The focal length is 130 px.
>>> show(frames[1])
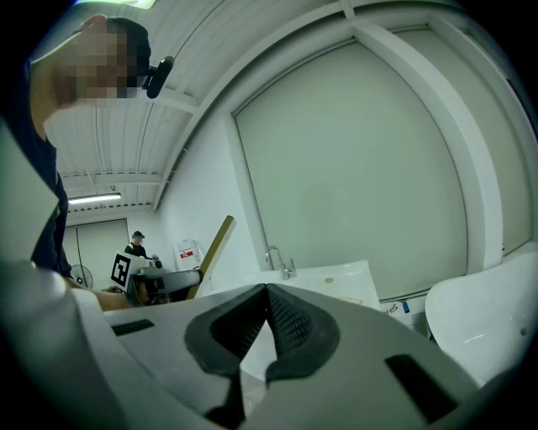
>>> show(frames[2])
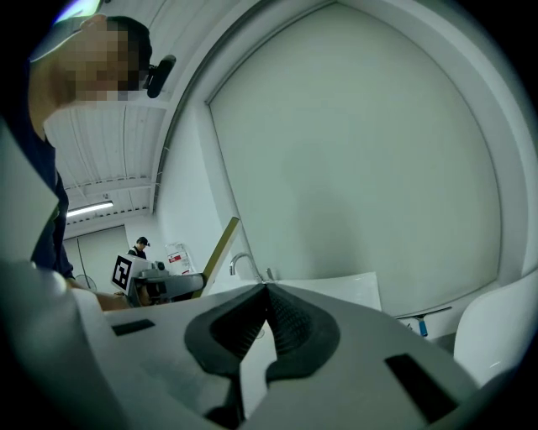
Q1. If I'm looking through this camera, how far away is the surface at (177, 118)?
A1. About 117.0 cm.

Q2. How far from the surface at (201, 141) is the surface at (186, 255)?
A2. About 136.7 cm.

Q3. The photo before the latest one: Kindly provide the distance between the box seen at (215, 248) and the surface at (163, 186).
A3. About 321.7 cm.

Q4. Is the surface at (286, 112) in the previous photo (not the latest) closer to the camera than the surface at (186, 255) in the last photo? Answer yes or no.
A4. Yes.

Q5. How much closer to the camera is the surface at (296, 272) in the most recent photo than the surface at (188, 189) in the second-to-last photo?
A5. 98.5 cm.

